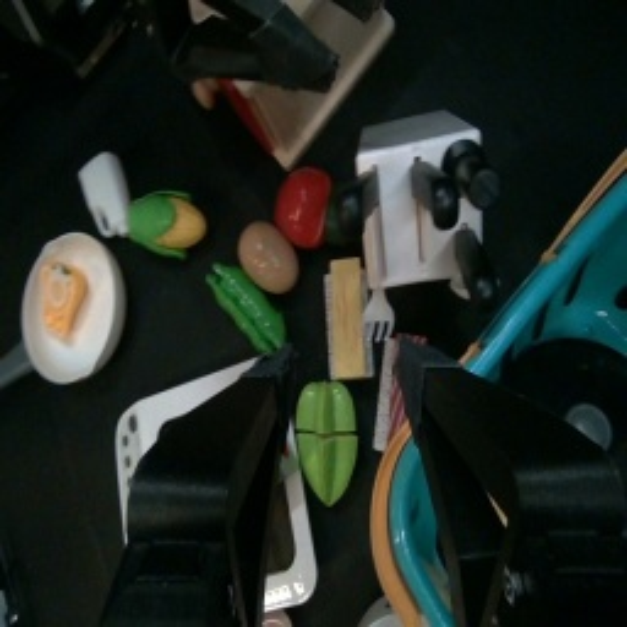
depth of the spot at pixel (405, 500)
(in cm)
20.9 centimetres

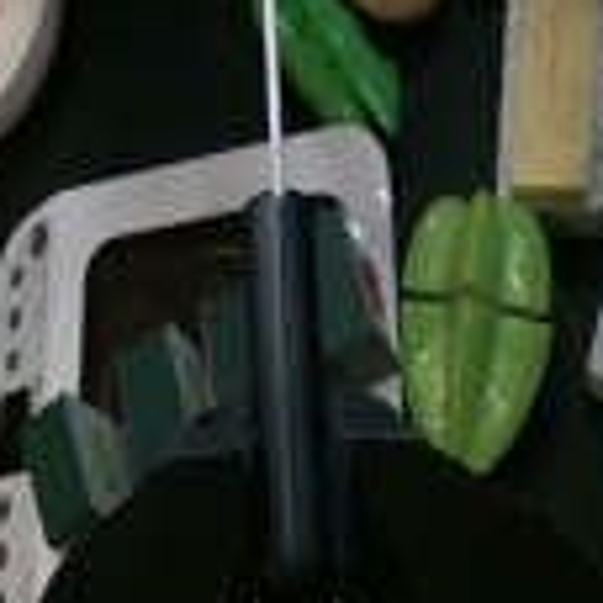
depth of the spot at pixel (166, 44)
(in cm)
39.3 centimetres

